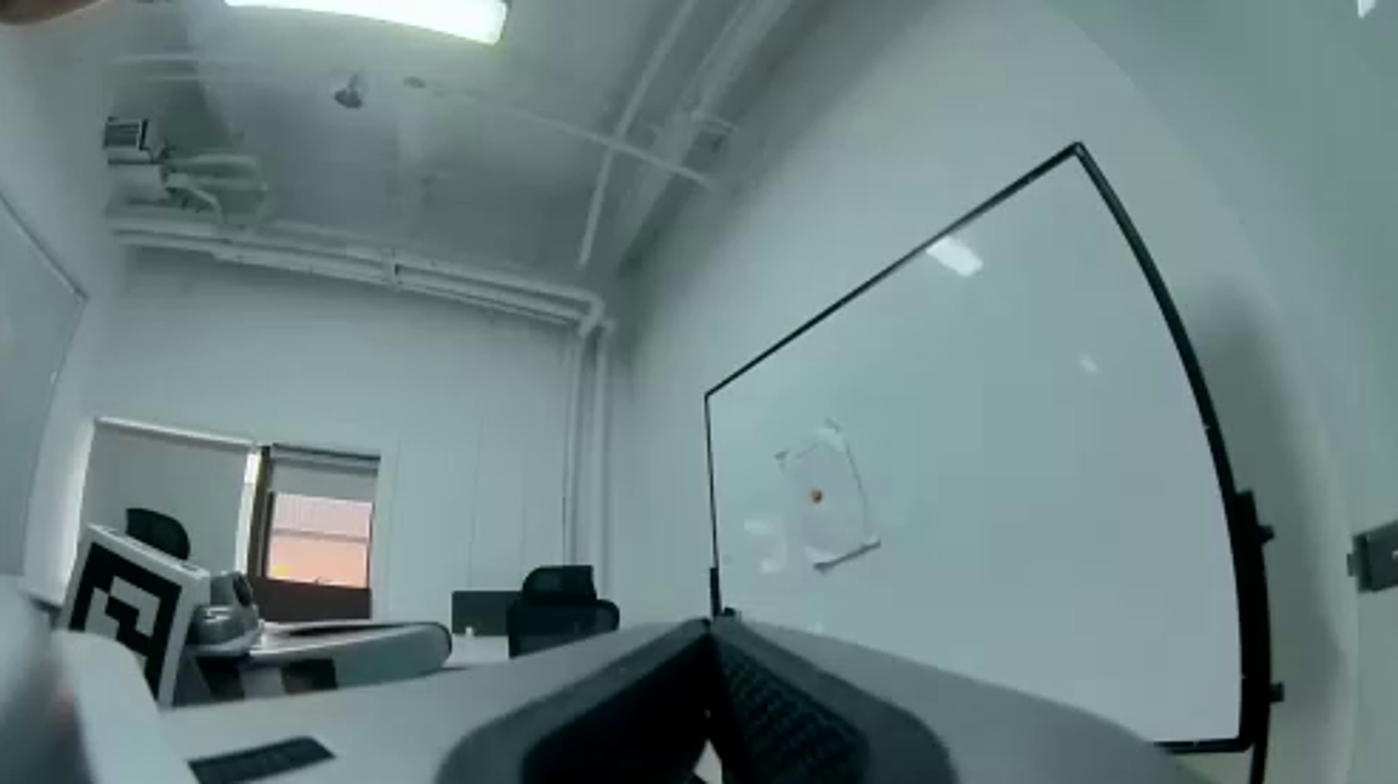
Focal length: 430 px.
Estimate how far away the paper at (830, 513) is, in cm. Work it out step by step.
True size ≈ 27.6 cm
Endpoints: (804, 442), (847, 557)
Size in pixels = sqrt((847 - 804)^2 + (557 - 442)^2) = 123 px
Distance = focal length * true size / size in pixels = 430 * 27.6 / 123 = 96.5 cm
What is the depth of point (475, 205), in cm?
283.9
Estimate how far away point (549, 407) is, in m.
2.802
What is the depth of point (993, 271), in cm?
64.2
